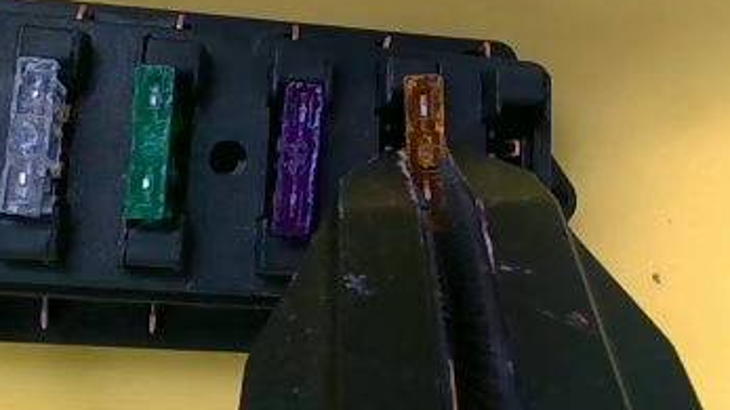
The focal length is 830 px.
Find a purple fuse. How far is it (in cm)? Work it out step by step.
Pixel: (299, 158)
Opposite edges: (291, 238), (304, 83)
Size in pixels = sqrt((304 - 291)^2 + (238 - 83)^2) = 156 px
Actual size ≈ 2.2 cm
Distance from the camera = focal length * actual size / size in pixels = 830 * 2.2 / 156 = 11.7 cm
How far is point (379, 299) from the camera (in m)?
0.066
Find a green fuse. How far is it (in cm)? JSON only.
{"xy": [152, 144], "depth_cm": 11.2}
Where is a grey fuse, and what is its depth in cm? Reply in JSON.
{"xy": [36, 139], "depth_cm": 11.0}
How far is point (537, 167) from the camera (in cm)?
12.8
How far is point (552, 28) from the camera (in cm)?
15.7
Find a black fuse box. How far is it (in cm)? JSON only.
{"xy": [205, 234], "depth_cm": 11.5}
